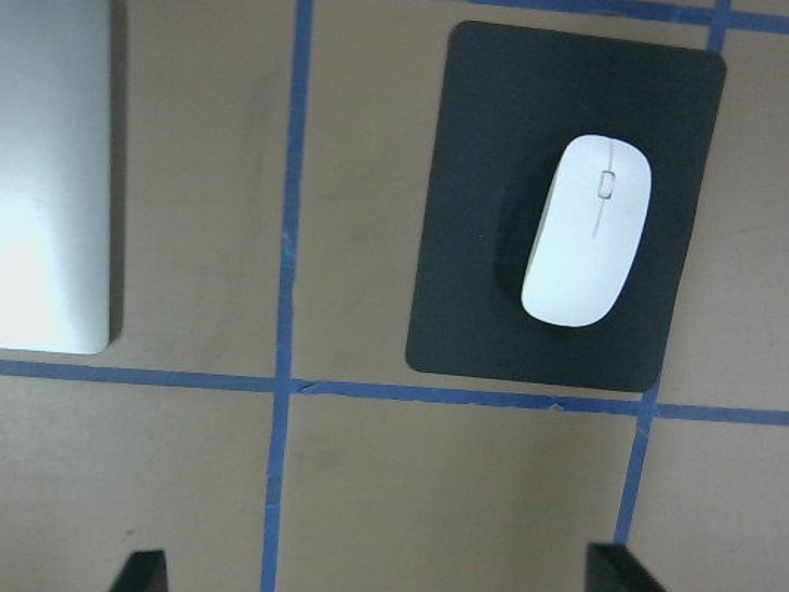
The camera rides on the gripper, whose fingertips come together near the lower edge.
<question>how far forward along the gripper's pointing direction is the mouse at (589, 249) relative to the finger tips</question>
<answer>Around 24.4 centimetres forward.</answer>
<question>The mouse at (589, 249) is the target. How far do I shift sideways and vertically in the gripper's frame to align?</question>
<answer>Shift 14.3 centimetres right and 7.3 centimetres up.</answer>
